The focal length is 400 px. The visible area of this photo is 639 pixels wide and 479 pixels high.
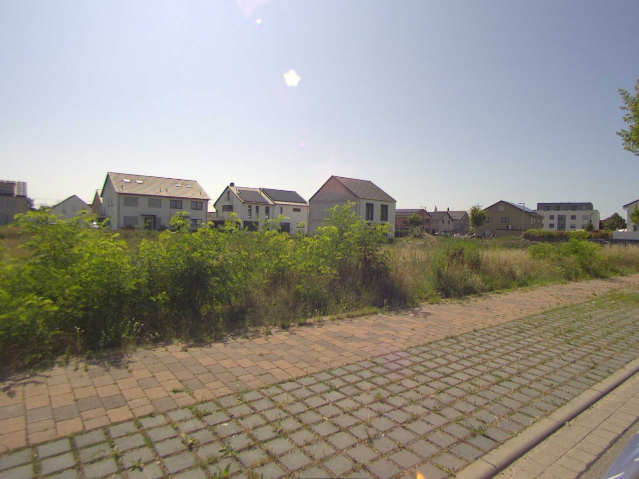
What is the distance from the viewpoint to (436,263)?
29.1 ft

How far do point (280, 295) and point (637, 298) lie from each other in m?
7.96

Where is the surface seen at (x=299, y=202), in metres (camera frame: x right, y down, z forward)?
(-4.02, -7.10, 79.77)

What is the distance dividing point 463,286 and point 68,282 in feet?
23.9

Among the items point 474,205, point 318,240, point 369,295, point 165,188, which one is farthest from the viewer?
point 165,188

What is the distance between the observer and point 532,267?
43.5 feet

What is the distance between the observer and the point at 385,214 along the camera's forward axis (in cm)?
6248

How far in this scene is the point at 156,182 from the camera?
6689 cm

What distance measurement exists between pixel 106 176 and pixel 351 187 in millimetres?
40286

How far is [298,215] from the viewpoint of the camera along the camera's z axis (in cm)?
8001

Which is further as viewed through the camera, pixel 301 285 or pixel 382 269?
pixel 382 269

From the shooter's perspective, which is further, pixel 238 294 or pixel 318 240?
pixel 318 240

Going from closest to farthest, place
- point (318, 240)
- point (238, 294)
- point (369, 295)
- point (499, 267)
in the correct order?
point (238, 294)
point (369, 295)
point (318, 240)
point (499, 267)

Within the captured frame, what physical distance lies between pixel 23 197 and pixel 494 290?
316 feet

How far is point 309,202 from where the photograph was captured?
6565 centimetres

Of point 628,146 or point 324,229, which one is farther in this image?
point 628,146

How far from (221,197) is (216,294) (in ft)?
251

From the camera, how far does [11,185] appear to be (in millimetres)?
80787

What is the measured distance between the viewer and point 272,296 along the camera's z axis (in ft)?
22.5

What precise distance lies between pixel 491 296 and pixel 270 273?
476 centimetres

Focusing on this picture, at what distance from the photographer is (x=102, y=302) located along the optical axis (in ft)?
16.1

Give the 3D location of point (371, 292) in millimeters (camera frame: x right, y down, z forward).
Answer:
(940, 915, 7142)

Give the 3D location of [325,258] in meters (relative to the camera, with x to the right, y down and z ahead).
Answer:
(0.14, 0.39, 8.49)
